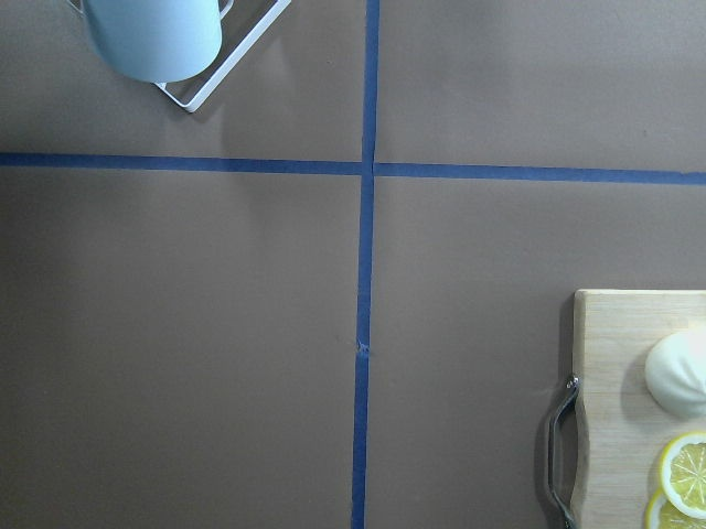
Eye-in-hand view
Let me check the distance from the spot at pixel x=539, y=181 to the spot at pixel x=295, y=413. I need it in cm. 24.5
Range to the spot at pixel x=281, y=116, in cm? 37.2
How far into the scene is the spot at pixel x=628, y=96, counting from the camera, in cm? 37.5
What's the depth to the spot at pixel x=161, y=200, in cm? 37.1
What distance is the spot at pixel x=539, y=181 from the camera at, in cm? 37.4
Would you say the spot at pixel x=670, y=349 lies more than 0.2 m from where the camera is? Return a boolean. True
